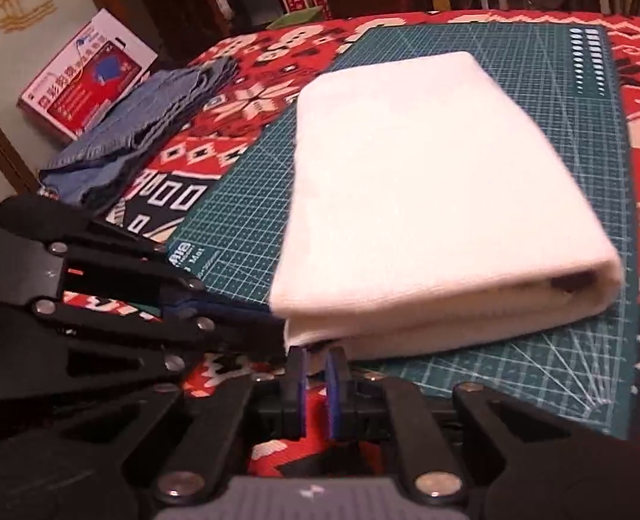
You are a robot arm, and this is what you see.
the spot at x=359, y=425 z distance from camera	10 cm
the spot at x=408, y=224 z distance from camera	18 cm
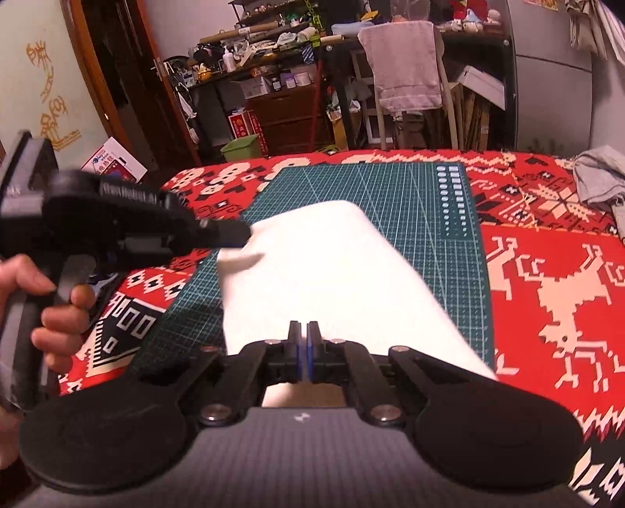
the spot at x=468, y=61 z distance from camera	107 cm
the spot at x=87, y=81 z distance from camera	115 cm
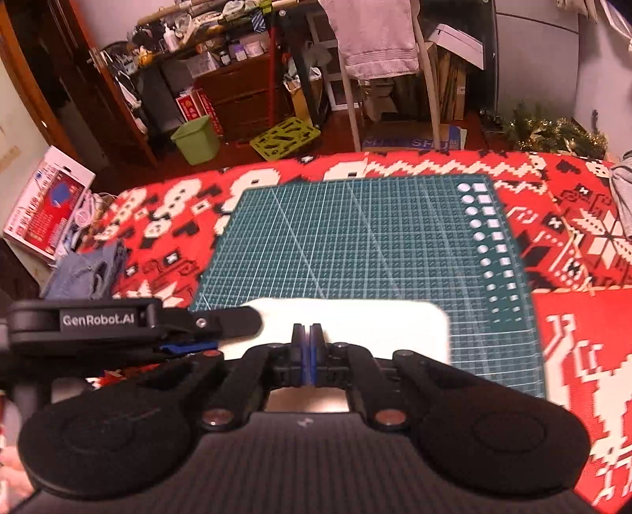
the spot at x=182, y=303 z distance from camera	27 cm
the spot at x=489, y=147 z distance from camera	105 cm
